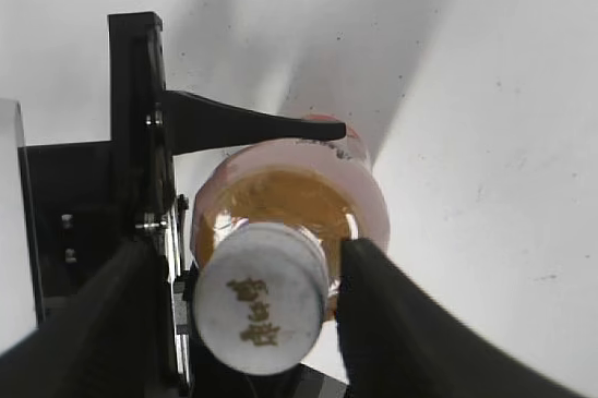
Width of the white cap seen at (260, 298) please. Tell me briefly.
Answer: Approximately 0.026 m.
The bottle seen at (276, 209) to the white cap seen at (260, 298), how far? Answer in a sentence.
Answer: They're about 0.041 m apart.
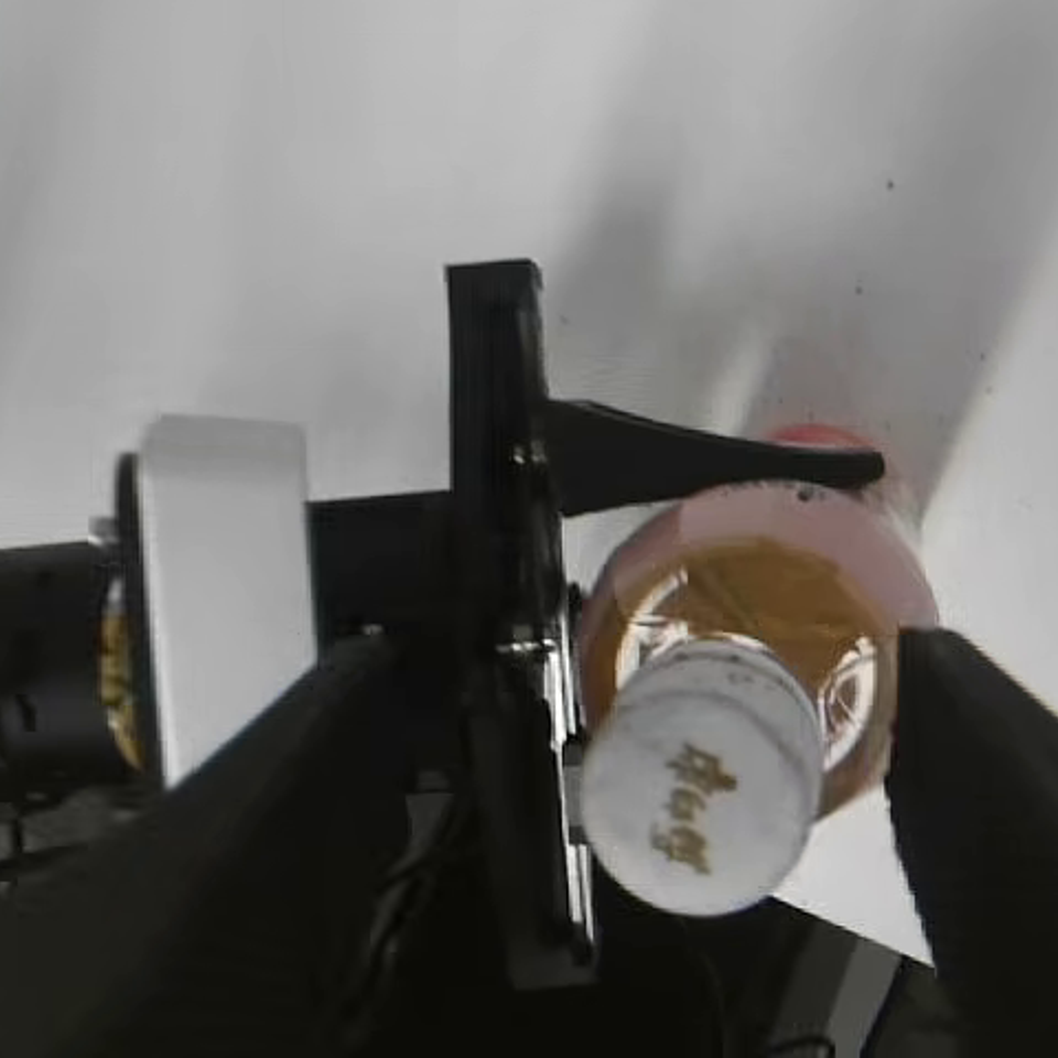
The white cap seen at (704, 765) to the bottle seen at (776, 717), how far? Answer in a sentence.
Answer: They're about 0.010 m apart.
